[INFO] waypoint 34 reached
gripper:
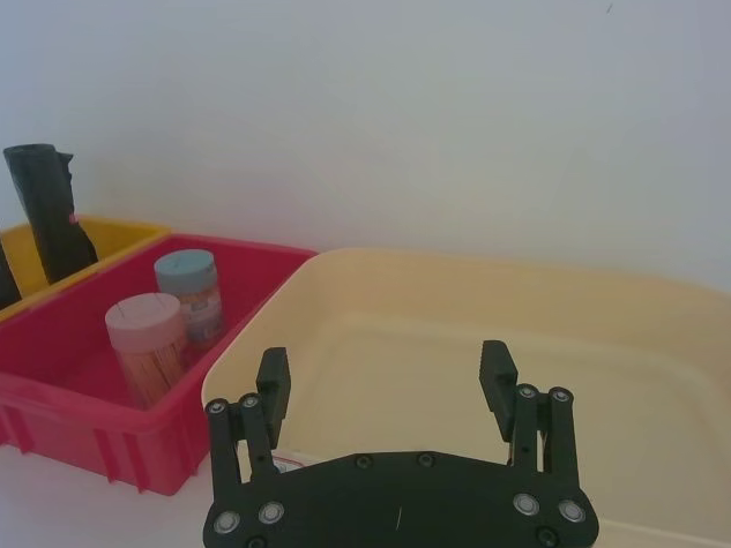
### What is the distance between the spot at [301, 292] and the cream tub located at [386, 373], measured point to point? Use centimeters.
9.9 cm.

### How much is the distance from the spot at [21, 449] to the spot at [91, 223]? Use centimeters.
29.4 cm.

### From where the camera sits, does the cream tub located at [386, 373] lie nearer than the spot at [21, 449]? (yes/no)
No.

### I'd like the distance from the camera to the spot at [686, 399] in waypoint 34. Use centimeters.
35.4 cm.

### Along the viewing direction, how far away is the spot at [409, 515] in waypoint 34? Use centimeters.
9.9 cm.

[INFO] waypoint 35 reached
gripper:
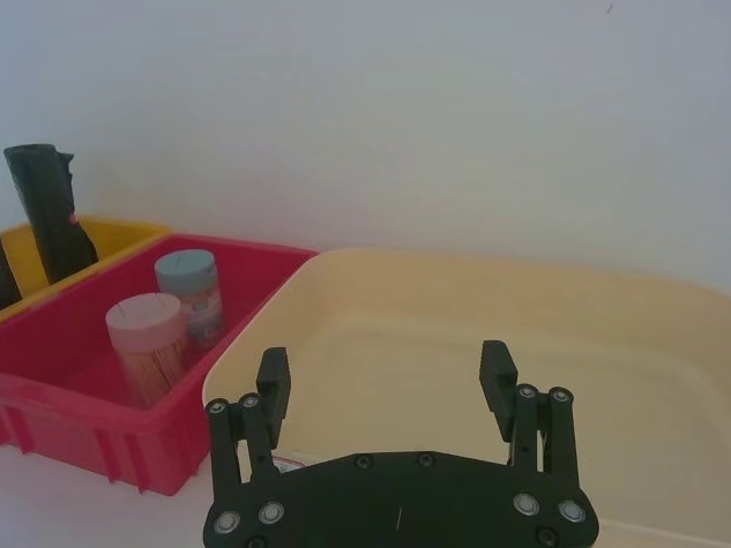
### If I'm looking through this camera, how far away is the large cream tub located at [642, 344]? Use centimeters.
38.9 cm.

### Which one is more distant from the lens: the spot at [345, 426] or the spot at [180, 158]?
The spot at [180, 158].

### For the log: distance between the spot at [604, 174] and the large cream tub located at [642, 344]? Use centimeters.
15.0 cm.

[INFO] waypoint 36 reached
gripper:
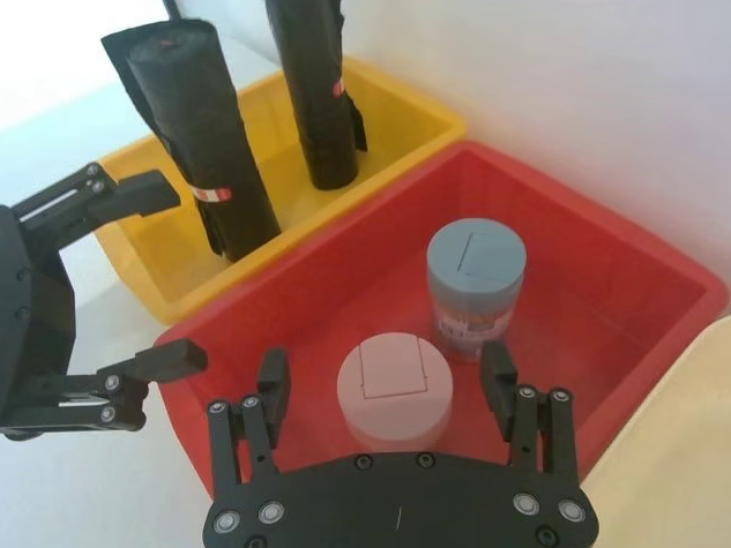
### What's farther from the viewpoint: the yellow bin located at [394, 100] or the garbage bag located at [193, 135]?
The yellow bin.

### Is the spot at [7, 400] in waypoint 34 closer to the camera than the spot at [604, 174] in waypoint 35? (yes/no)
Yes.

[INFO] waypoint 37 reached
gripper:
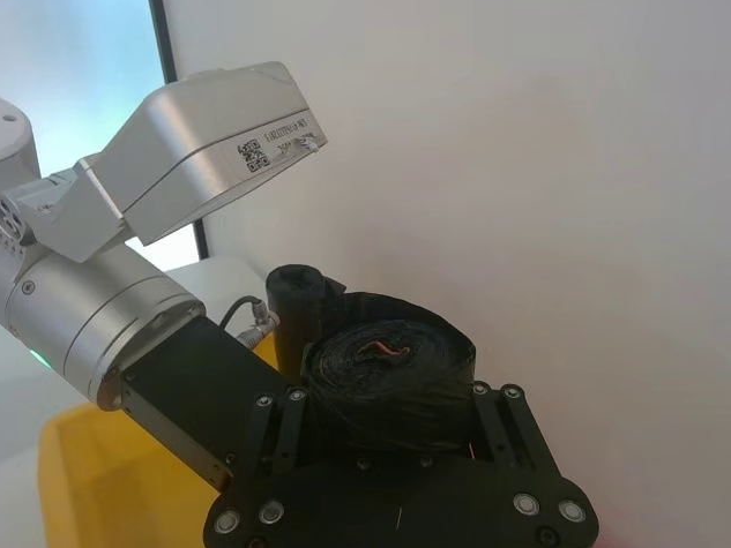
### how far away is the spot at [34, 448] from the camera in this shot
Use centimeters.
39.2 cm.

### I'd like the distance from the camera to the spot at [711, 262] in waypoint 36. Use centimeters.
25.9 cm.

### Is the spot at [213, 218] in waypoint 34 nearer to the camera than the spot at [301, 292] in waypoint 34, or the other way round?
The spot at [301, 292] in waypoint 34.

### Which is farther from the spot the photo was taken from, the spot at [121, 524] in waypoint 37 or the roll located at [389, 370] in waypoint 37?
The spot at [121, 524] in waypoint 37.

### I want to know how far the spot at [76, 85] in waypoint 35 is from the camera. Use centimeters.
49.0 cm.

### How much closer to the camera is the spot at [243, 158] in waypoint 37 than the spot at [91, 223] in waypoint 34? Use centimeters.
42.3 cm.

